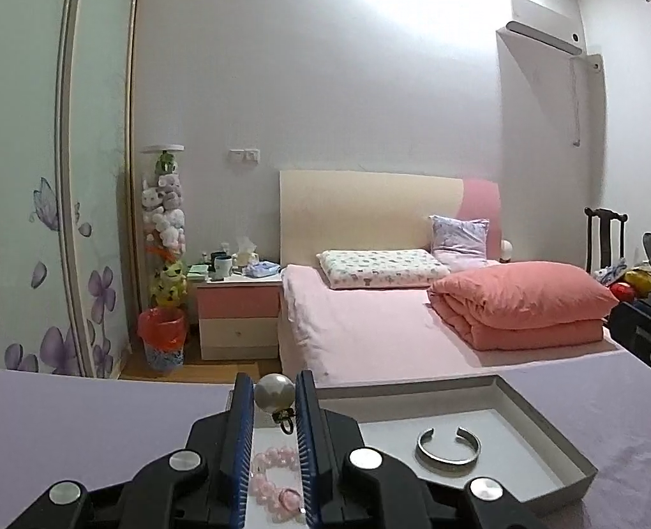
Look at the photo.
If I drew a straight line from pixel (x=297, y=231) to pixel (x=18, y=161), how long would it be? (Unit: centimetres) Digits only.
155
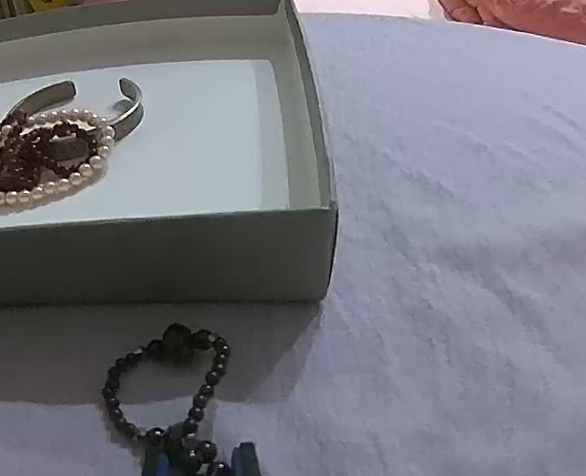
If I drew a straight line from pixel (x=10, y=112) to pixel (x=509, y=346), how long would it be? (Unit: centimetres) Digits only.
24
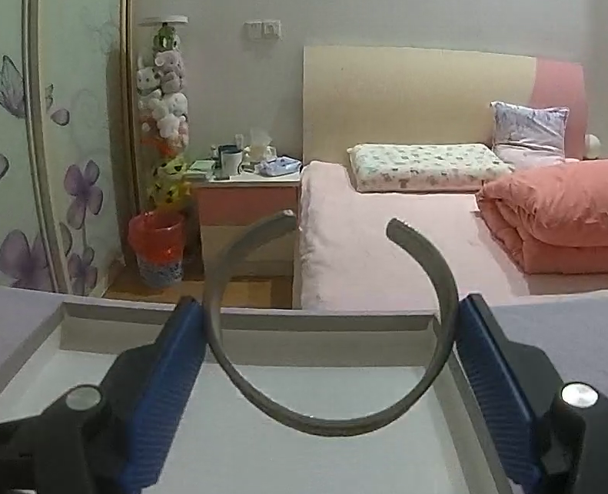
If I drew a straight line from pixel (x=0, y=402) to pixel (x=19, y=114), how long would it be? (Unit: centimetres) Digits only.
135
